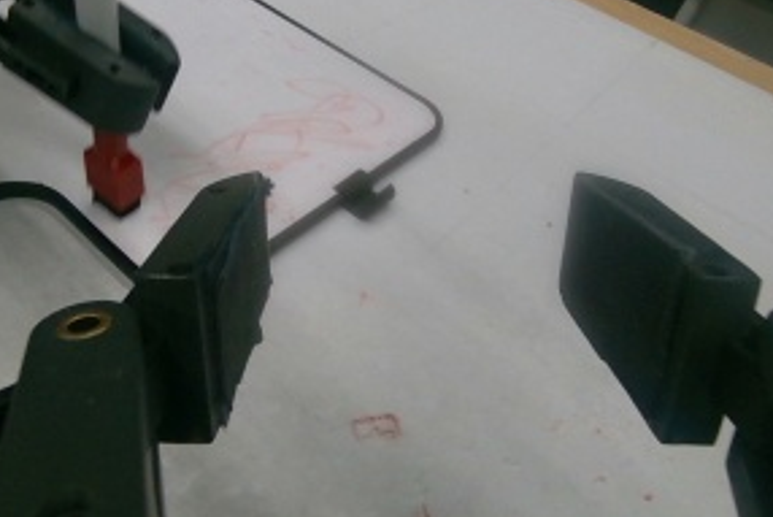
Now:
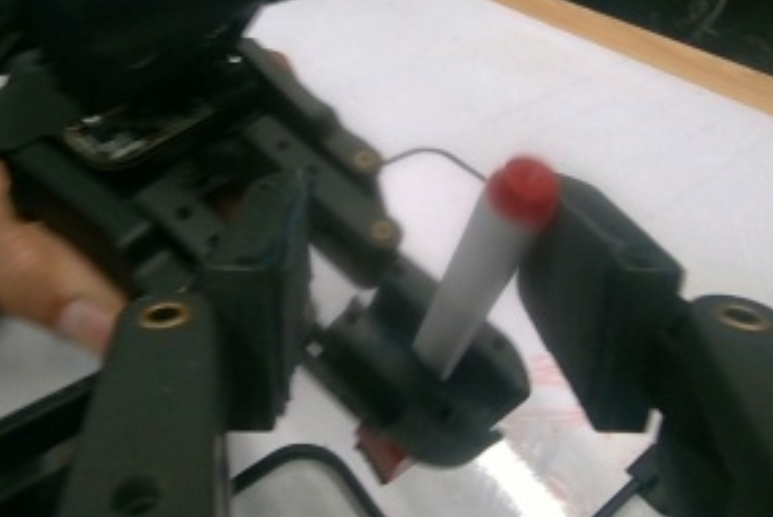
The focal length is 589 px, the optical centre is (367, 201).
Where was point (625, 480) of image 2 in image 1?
[333, 194]
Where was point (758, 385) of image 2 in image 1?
on the gripper
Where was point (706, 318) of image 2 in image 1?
on the gripper
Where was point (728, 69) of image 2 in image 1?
out of view
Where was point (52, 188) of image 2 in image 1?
out of view
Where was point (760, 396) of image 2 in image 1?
on the gripper
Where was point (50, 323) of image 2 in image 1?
out of view
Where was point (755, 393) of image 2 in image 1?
on the gripper
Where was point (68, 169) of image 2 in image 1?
out of view
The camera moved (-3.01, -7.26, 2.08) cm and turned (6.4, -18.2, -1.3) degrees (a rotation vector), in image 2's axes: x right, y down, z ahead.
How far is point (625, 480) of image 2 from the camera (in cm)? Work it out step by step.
Same point in image 1: (333, 194)
Lens distortion: small
With the camera's turn undone = (333, 194) rotated by (-6.4, 18.2, 1.3) degrees = (524, 263)
Parallax in y = 263 - 480 = -217 px
Pixels from centre = 263 - 201 = 62 px
Depth = (focal length * move down - pixels from centre * move ahead) / parallax = (589 * (-7.26) - 62 * 2.08) / (-217) = (-4276.14 - 128.96) / (-217) = -4405.1 / (-217) = 20.3 cm
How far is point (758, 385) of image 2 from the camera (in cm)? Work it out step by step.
Same point in image 1: it moves with the camera, so can't triangulate
Estimated depth: about 5.8 cm
